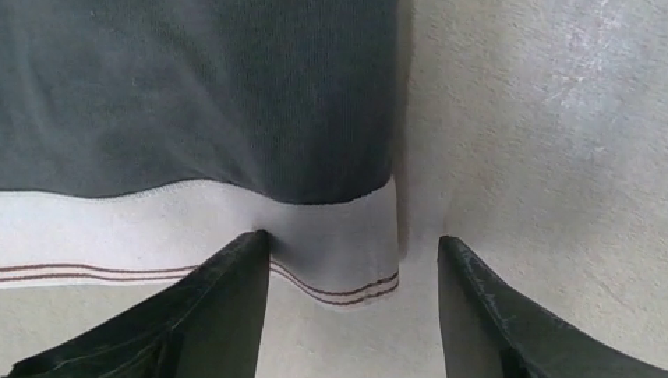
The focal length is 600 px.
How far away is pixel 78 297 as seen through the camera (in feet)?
0.63

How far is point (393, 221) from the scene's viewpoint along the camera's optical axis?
0.15 metres

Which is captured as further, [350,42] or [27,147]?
[27,147]

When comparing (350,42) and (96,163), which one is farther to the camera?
(96,163)

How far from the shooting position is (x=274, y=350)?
0.19 m

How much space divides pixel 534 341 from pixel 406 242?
79 mm

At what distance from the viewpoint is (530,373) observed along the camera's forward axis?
6.6cm

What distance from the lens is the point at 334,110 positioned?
132 mm

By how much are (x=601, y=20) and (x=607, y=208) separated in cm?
4.9

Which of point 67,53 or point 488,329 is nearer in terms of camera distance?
point 488,329

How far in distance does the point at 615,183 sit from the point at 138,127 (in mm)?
114

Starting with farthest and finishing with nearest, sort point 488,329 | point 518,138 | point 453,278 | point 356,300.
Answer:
point 356,300, point 518,138, point 453,278, point 488,329

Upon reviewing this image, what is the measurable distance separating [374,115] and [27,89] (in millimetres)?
81

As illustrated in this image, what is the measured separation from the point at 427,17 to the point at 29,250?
0.430 ft

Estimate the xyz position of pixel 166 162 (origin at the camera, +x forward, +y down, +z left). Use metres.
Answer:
(0.153, -0.007, 0.041)

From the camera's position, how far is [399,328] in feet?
0.58

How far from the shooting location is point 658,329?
0.534 feet

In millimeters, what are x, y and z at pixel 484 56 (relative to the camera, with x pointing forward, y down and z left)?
(125, -28, -32)

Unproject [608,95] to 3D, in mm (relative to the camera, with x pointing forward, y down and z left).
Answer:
(125, -20, -60)

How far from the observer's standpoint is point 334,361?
19.0 centimetres

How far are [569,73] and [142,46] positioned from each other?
92mm

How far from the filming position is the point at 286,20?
122 mm

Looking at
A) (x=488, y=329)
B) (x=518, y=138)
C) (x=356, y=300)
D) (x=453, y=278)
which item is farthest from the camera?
(x=356, y=300)
